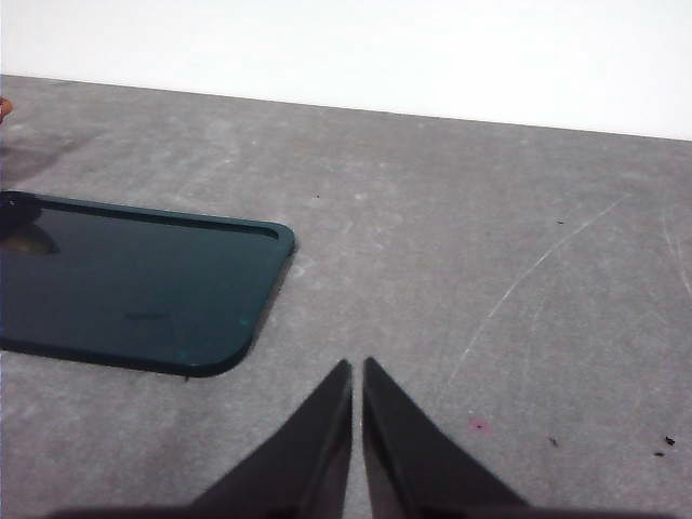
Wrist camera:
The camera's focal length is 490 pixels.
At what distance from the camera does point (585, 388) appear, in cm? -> 27.6 cm
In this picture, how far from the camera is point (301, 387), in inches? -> 10.5 in
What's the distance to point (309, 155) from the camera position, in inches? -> 21.4 in
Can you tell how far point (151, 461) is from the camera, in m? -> 0.225 m
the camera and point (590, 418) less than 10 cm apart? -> No
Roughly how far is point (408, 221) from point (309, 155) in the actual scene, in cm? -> 17.0 cm
